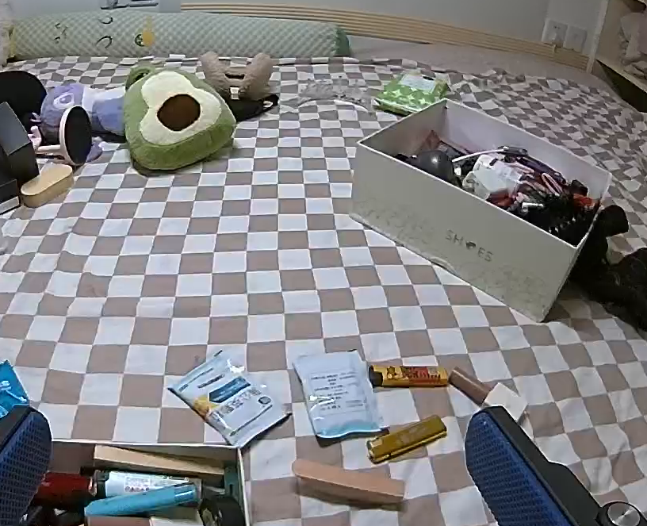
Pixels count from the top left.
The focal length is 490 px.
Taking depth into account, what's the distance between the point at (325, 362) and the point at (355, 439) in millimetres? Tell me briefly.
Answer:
Around 88 mm, point to point.
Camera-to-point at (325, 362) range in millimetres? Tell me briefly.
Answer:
Around 472 mm.
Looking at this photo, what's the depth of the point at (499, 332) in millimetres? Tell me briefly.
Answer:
Roughly 537 mm from the viewpoint.
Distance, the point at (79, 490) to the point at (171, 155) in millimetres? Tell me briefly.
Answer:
About 528 mm.
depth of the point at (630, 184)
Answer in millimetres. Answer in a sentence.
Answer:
I'd estimate 871 mm.
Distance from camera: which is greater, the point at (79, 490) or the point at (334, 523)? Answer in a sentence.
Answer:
The point at (334, 523) sits farther back.
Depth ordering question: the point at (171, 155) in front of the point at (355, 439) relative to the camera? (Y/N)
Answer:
N
